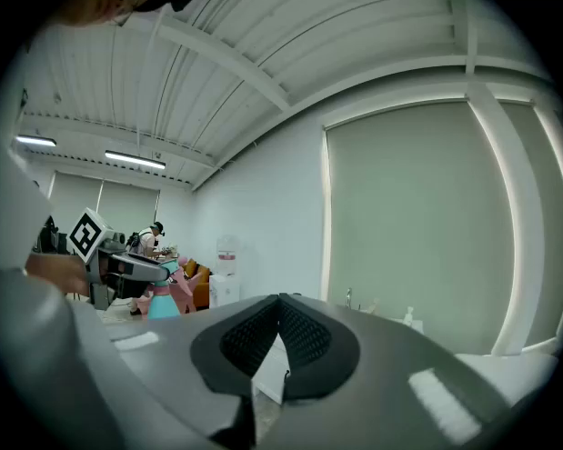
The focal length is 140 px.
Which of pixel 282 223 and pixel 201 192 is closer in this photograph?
pixel 282 223

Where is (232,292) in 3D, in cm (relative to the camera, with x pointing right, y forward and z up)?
(-57.9, 148.2, -79.9)

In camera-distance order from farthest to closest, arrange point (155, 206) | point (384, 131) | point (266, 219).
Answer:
point (155, 206) → point (266, 219) → point (384, 131)

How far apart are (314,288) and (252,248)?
2.875 ft

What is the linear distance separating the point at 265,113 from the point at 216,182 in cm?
185.2

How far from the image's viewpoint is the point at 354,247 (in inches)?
39.88

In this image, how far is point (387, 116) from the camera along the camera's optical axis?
2.848 ft

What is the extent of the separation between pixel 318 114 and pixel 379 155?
77.0 centimetres

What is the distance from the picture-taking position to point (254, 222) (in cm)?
165.5

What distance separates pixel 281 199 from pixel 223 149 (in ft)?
5.586

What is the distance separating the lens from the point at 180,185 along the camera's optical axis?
11.872ft

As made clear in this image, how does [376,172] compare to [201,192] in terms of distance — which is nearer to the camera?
[376,172]

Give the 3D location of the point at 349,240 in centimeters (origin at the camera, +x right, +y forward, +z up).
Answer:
(55.0, 104.5, -12.4)

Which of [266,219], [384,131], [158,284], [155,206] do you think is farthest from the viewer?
[155,206]

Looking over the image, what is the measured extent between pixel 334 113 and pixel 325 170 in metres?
0.595

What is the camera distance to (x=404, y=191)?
0.803 meters

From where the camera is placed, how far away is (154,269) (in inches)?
6.97

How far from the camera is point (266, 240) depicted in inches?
58.00

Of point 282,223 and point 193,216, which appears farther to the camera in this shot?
point 193,216

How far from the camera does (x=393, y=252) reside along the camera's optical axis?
819mm

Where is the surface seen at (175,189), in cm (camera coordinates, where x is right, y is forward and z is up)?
(-329.8, 361.2, 111.9)

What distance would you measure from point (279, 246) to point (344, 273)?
64.0cm

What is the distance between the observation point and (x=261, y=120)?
1535 mm
